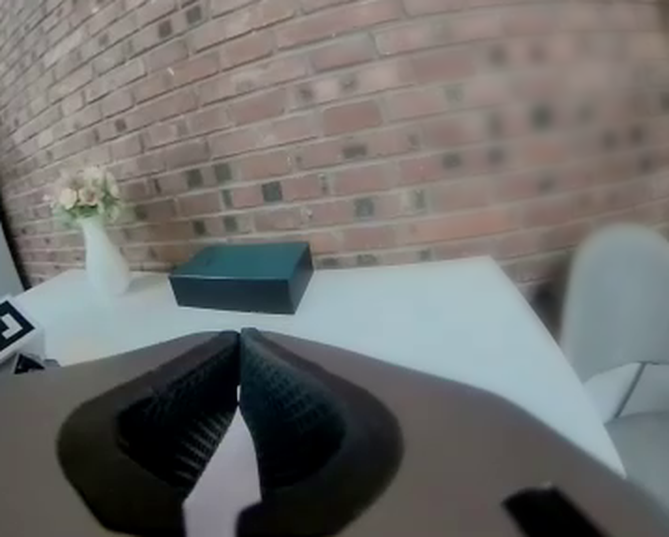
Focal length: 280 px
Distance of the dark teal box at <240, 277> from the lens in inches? ~18.1 inches
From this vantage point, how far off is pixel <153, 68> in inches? ~17.2 inches
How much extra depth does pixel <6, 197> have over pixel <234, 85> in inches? ~7.4 inches
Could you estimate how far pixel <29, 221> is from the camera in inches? ~27.1 inches
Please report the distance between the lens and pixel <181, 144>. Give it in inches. ~20.6 inches
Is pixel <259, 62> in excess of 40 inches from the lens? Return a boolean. false
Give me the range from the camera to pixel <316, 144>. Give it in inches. ~20.3 inches
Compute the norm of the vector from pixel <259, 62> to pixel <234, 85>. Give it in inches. ~2.7 inches
